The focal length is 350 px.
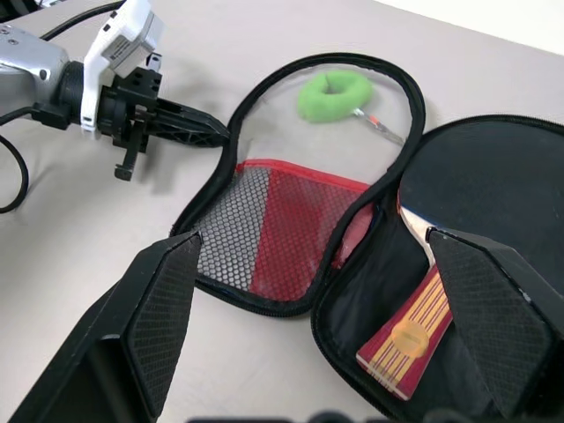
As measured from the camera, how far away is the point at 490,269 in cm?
7.5

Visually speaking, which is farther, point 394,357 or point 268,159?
point 268,159

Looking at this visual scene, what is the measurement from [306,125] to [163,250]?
273mm

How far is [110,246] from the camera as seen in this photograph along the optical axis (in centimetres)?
26.8

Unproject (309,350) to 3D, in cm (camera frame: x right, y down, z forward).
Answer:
(1.9, 8.7, 21.5)

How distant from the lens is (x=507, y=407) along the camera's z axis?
70 millimetres

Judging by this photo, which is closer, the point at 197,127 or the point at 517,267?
the point at 517,267

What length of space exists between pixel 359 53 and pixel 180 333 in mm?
398

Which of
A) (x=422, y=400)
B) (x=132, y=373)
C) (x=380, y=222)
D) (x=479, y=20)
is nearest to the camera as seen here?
(x=132, y=373)

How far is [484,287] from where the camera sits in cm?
7.7

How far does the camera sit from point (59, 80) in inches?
10.83

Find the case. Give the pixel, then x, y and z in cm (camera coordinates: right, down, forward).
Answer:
(292, 239), at (1.0, 2.1, 25.7)

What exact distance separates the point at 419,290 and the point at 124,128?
26.8 cm

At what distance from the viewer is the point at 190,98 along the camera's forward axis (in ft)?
1.215

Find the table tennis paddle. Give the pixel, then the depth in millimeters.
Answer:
(477, 202), 262 millimeters

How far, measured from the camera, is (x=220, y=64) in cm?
40.6

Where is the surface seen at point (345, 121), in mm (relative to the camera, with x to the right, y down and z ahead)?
(65, -86, 334)

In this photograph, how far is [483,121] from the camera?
31.2 cm

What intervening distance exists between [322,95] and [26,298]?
0.299 meters
